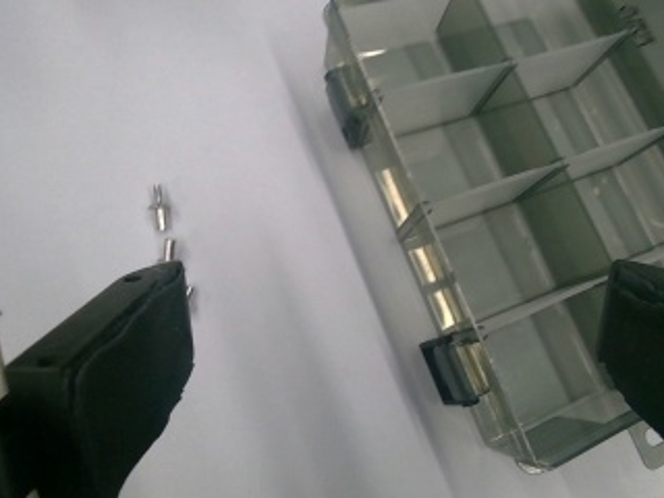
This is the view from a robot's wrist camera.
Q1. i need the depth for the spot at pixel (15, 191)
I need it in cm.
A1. 18.9 centimeters

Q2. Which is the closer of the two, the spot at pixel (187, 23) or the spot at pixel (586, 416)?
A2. The spot at pixel (586, 416)

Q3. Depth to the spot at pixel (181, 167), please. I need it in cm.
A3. 20.0 centimeters

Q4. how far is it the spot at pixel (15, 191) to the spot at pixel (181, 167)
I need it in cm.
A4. 6.6 centimeters

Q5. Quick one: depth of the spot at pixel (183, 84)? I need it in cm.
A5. 21.0 centimeters

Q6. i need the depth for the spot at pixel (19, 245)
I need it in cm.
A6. 18.3 centimeters

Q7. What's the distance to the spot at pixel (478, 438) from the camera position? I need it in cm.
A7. 18.6 centimeters

